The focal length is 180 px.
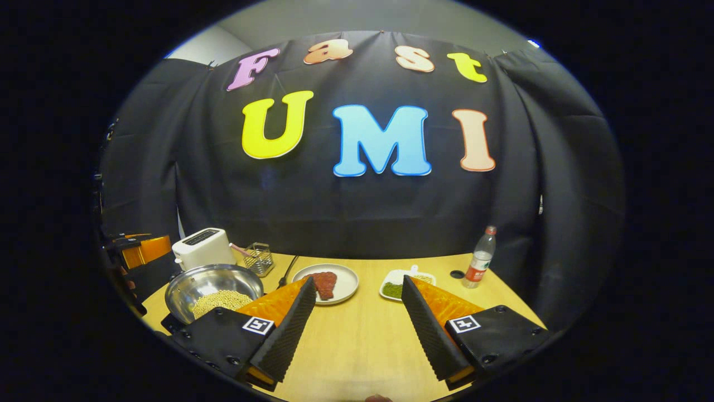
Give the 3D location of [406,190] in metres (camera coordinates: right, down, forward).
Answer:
(0.174, -0.064, 0.628)

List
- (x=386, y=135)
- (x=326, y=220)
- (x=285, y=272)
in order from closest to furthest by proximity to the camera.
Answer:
(x=285, y=272) → (x=386, y=135) → (x=326, y=220)

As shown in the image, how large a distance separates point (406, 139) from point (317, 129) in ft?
1.078

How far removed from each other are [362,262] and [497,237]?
25.19 inches

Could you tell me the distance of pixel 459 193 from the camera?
0.621 m

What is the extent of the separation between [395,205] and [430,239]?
217 mm

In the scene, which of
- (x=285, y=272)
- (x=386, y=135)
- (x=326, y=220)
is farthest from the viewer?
(x=326, y=220)

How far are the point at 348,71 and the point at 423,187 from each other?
24.90 inches

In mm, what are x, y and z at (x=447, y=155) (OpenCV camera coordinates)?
(335, -216, 596)

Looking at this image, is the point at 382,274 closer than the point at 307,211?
Yes

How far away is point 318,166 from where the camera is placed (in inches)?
24.54

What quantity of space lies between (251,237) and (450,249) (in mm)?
877

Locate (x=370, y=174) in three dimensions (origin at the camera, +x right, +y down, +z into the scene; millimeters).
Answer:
(42, -126, 622)

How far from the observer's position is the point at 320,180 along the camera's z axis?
2.078ft

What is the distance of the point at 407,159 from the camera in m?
0.606

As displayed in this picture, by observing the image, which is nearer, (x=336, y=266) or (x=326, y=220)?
(x=336, y=266)

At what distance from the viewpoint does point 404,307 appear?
38.5 cm

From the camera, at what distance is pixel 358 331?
31.0 cm

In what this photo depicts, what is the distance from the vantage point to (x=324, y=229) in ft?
2.199

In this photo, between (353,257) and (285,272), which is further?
(353,257)

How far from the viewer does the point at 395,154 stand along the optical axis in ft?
1.987

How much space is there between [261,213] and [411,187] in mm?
614

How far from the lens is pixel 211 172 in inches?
24.56
